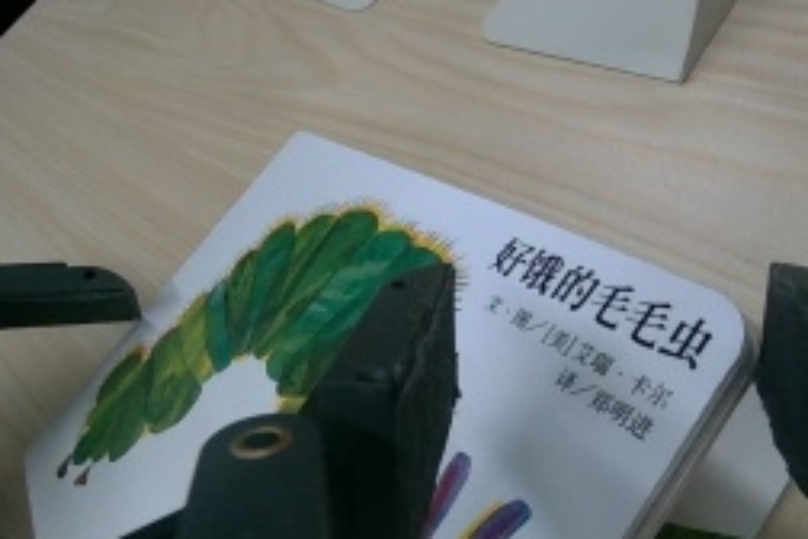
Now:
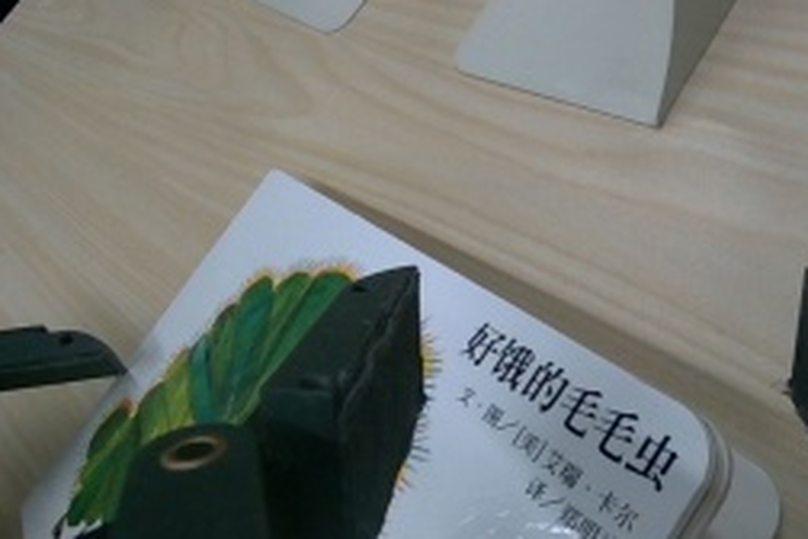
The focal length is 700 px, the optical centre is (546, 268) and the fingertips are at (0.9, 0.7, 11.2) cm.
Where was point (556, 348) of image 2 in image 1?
[586, 253]
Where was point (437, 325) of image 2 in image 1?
[465, 244]
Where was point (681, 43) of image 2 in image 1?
[704, 11]
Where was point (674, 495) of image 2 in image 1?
[709, 371]
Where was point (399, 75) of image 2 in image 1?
[425, 46]
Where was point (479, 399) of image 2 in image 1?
[507, 305]
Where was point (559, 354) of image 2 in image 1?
[590, 258]
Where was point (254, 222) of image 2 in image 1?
[278, 178]
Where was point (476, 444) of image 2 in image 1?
[504, 346]
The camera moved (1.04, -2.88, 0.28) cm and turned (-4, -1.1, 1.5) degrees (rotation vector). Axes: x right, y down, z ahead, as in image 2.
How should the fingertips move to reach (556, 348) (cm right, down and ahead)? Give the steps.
Same point in image 1: (586, 253)
Lens distortion: small
Without the rotation = (586, 253) rotated by (4, 1.1, -1.5) degrees = (599, 203)
Disparity in y = 203 - 348 = -145 px
Pixels from centre = 203 - 268 = -65 px
Depth = (focal length * move down - pixels from centre * move ahead) / disparity = (700 * (-2.88) - (-65) * 0.28) / (-145) = (-2016 - (-18.2)) / (-145) = -1997.8 / (-145) = 13.8 cm
Right of the camera = (x - centre x) * depth / focal length = (556 - 546) * 13.8 / 700 = 0.2 cm
Down from the camera = (y - centre y) * depth / focal length = (348 - 268) * 13.8 / 700 = 1.6 cm
From the fingertips = (right, down, depth) - fingertips = (0.2, 1.6, 13.8) - (0.9, 0.7, 11.2) = (-0.7, 0.9, 2.6) cm
If I closed now, would that point be between the fingertips? no
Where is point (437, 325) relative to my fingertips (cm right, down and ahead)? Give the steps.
Same point in image 1: (465, 244)
Lens distortion: small
Without the rotation = (465, 244) rotated by (4, 1.1, -1.5) degrees = (477, 197)
Disparity in y = 197 - 325 = -128 px
Pixels from centre = 197 - 268 = -71 px
Depth = (focal length * move down - pixels from centre * move ahead) / disparity = (700 * (-2.88) - (-71) * 0.28) / (-128) = (-2016 - (-19.88)) / (-128) = -1996.12 / (-128) = 15.6 cm
Right of the camera = (x - centre x) * depth / focal length = (437 - 546) * 15.6 / 700 = -2.4 cm
Down from the camera = (y - centre y) * depth / focal length = (325 - 268) * 15.6 / 700 = 1.3 cm
From the fingertips = (right, down, depth) - fingertips = (-2.4, 1.3, 15.6) - (0.9, 0.7, 11.2) = (-3.3, 0.6, 4.4) cm
If I closed now, would that point be between the fingertips? no
